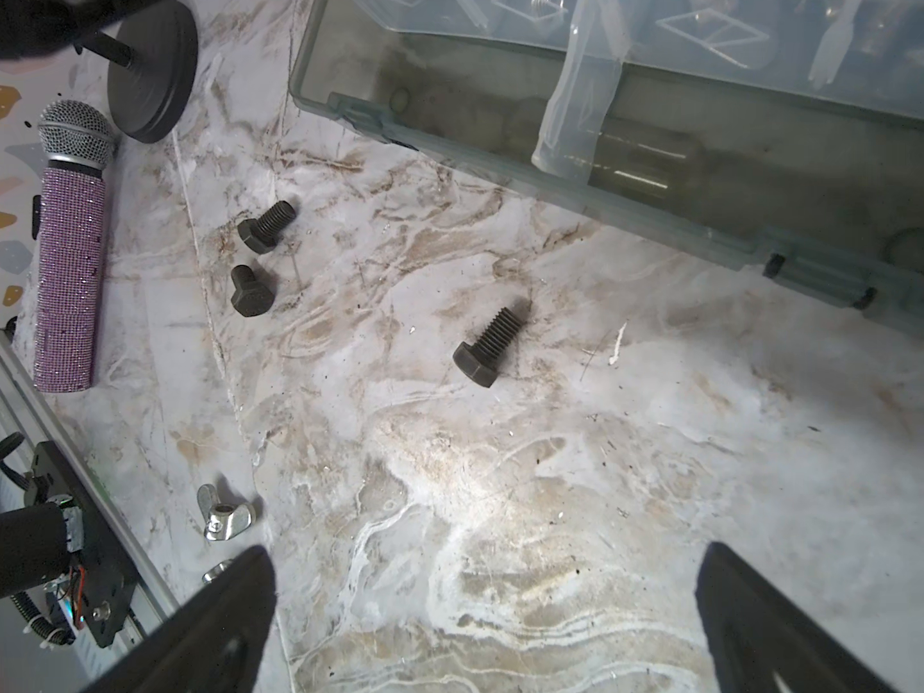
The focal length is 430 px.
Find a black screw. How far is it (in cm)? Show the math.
Location: (477, 358)
Edge pixels: (467, 375), (512, 313)
Span in pixels = √((512 − 467)² + (375 − 313)²) = 77 px
Physical span ≈ 3.4 cm
Depth = focal length × physical span ÷ span in pixels = 430 × 3.4 ÷ 77 = 19.0 cm
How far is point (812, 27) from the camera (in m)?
0.13
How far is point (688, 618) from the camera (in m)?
0.17
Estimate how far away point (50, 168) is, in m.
0.37
